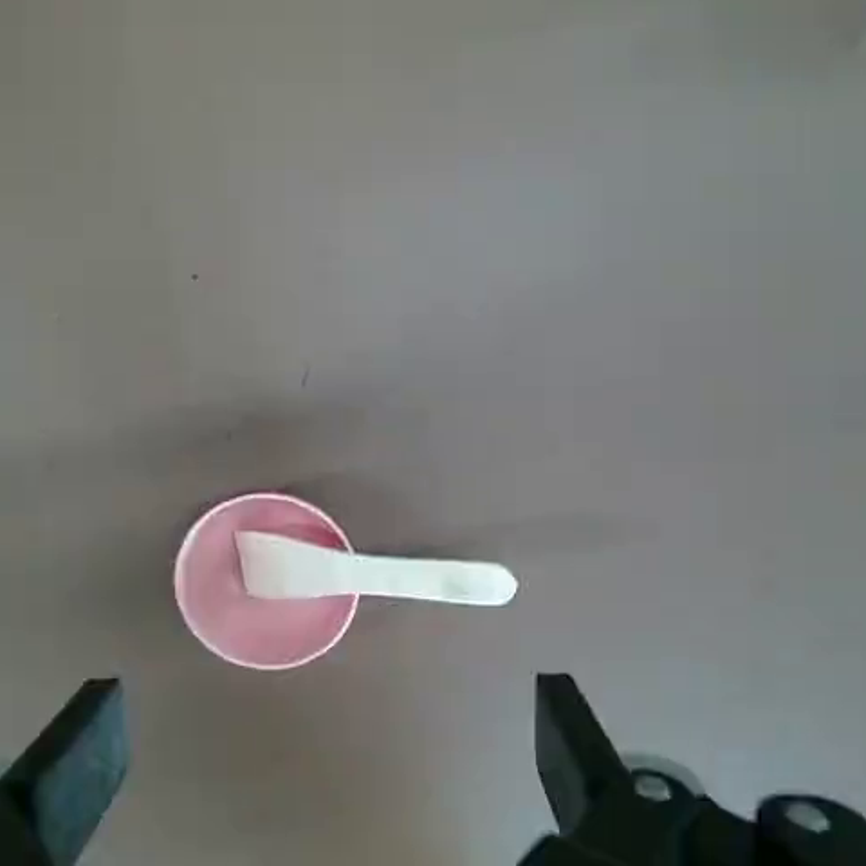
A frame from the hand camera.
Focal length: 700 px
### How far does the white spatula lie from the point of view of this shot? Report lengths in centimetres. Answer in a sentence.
The depth of the white spatula is 48.2 centimeters.

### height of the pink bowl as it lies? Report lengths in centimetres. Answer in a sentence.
As it sits, the pink bowl is 5.4 centimeters tall.

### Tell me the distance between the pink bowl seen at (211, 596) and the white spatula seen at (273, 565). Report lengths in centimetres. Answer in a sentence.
The real-world distance between the pink bowl seen at (211, 596) and the white spatula seen at (273, 565) is approximately 4.6 centimeters.

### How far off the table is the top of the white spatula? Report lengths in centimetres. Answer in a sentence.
Measured up from the table, the highest point of the white spatula is at 10.8 centimeters.

